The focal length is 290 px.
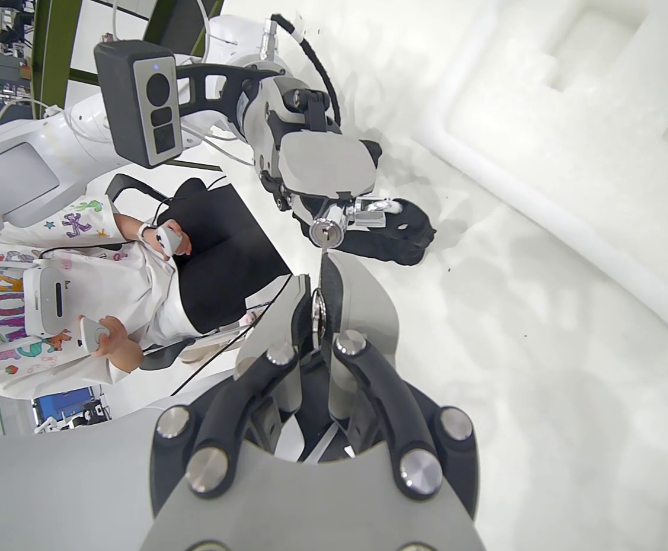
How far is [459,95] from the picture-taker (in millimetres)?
205

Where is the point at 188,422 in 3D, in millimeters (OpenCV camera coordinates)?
(-36, 37, 67)

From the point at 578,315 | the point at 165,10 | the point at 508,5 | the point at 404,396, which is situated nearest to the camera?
the point at 404,396

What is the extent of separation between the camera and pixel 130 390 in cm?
333.0

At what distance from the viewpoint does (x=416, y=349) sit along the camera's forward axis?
31.1 centimetres

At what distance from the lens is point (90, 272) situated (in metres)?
0.675

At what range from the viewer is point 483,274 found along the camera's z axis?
25.4 cm

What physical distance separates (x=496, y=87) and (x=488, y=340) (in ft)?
0.670

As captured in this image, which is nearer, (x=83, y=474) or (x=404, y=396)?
(x=404, y=396)

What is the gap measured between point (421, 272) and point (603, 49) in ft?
0.673

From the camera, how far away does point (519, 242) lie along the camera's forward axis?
231mm

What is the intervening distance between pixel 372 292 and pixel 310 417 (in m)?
0.719

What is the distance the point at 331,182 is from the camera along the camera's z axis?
0.548 feet

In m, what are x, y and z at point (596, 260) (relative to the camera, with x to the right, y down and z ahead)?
(0.162, -0.009, 0.172)

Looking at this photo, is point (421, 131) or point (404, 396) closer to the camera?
point (404, 396)

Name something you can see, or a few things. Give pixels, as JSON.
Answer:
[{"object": "keyhole", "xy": [324, 233]}]

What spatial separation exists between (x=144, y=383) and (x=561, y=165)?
12.431 feet

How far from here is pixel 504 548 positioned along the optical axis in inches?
11.05
